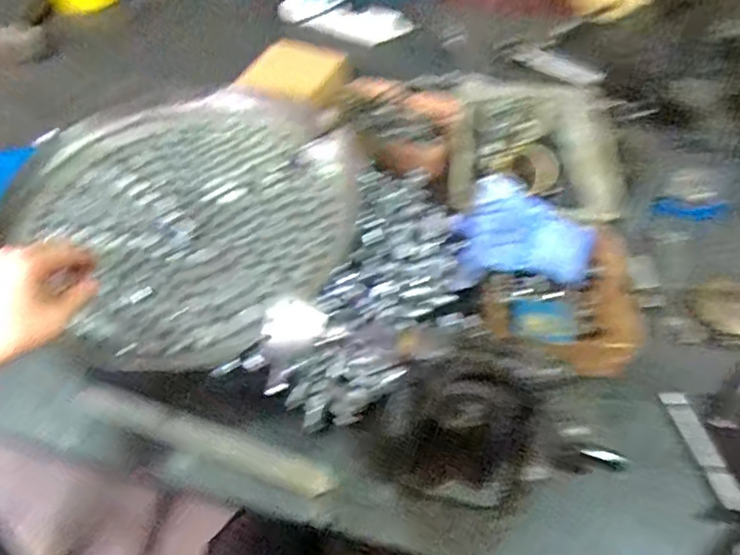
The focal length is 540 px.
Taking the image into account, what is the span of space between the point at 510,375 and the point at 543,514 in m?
0.190

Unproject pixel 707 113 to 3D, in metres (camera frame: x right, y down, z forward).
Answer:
(0.502, -0.245, 0.838)

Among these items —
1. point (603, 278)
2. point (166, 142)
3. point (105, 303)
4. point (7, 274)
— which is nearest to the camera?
point (7, 274)

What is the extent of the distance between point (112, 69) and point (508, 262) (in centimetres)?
86.2

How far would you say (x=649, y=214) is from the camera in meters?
0.680

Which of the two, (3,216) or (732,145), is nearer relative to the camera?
(3,216)

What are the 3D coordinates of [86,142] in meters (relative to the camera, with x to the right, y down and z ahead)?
(-0.355, -0.168, 0.650)

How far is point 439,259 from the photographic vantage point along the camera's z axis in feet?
2.037

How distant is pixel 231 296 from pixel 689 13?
0.844 m

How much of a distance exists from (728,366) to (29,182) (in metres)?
0.781

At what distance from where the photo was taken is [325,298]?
557 mm

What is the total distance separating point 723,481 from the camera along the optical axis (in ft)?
1.549

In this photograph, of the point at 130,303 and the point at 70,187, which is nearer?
the point at 130,303

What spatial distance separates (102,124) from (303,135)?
0.872 ft

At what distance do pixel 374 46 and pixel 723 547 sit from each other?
886mm

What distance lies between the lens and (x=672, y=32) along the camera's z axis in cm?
88.5

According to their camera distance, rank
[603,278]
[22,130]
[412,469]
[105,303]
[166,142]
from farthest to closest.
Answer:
[22,130] → [166,142] → [603,278] → [105,303] → [412,469]

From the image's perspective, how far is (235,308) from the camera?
0.525 metres

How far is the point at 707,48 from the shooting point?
88.6 centimetres

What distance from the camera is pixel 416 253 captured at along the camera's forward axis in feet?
2.050

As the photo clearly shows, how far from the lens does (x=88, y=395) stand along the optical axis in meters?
0.509

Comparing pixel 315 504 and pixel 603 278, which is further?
pixel 603 278

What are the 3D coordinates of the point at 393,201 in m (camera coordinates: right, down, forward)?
(0.028, -0.093, 0.663)
